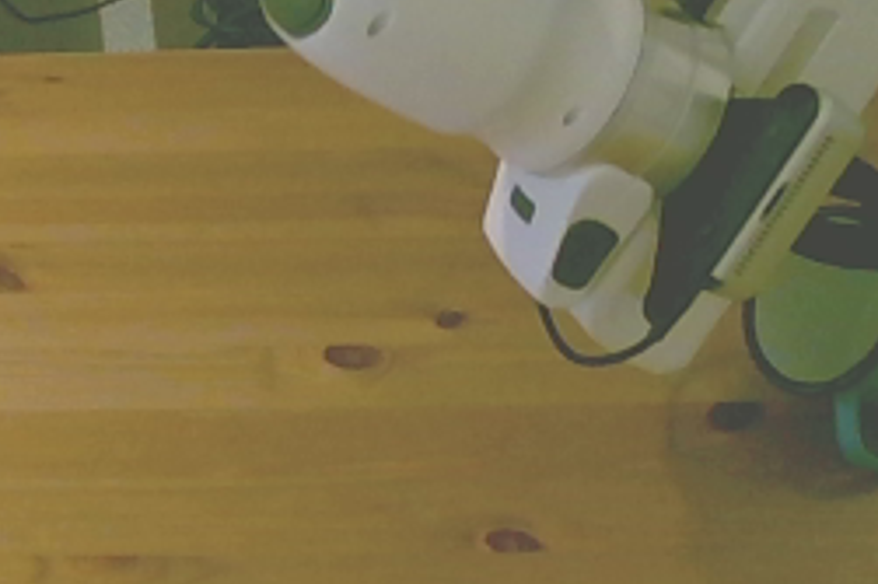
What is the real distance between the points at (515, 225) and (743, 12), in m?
0.124
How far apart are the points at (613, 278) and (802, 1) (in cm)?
13.3
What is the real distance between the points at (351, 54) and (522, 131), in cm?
7.6
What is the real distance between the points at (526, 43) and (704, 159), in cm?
10.4
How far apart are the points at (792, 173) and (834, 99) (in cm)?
3.4
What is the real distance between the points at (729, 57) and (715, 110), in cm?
2.5
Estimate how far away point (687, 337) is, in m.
0.589
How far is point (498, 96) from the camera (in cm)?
49.1
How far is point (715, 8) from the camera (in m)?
0.541
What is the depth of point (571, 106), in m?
0.500
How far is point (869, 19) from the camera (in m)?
0.541
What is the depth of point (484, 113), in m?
0.498
